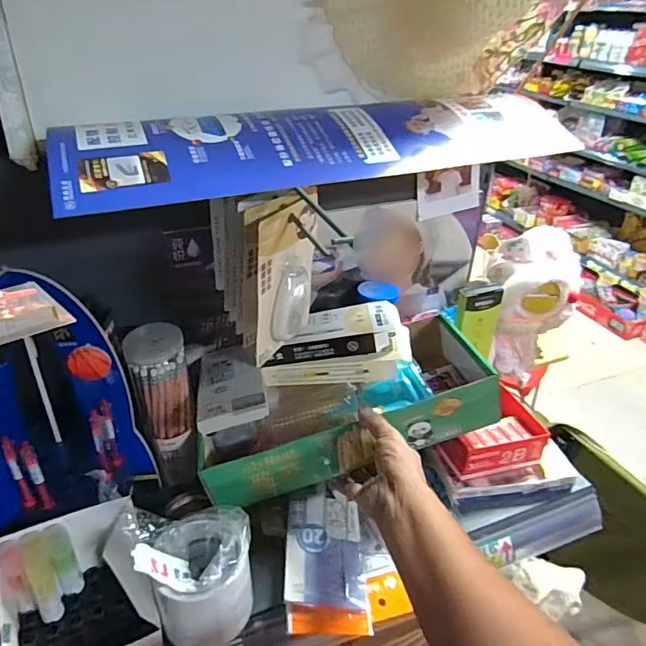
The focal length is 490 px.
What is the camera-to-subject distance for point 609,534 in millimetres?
1019

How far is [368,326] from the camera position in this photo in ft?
2.00

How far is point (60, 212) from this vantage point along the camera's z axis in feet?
1.18

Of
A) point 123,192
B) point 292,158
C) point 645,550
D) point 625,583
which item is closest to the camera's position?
point 123,192

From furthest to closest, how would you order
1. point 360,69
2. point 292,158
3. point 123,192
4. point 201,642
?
point 360,69 → point 201,642 → point 292,158 → point 123,192

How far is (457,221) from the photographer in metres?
0.76

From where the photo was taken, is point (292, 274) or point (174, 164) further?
point (292, 274)

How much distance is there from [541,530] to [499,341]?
28.8 cm

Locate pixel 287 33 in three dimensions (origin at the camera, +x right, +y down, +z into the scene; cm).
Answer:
(-4.1, -33.0, 53.2)

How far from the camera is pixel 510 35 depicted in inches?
23.88

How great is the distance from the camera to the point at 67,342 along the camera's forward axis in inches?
19.00

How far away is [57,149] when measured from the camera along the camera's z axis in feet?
1.29

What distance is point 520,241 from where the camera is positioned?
0.78m

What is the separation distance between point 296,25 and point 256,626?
2.120 ft

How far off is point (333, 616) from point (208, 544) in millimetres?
140

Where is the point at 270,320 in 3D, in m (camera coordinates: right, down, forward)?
(-0.055, -0.003, 0.507)

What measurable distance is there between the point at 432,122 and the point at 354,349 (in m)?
0.27

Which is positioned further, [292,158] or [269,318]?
[269,318]

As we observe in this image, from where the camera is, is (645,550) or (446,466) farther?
(645,550)

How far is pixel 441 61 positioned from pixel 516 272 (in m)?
0.33

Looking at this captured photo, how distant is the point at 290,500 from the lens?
1.963ft

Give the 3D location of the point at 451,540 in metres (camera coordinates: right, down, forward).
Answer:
(0.099, 0.168, 0.411)

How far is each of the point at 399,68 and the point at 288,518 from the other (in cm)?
54.4
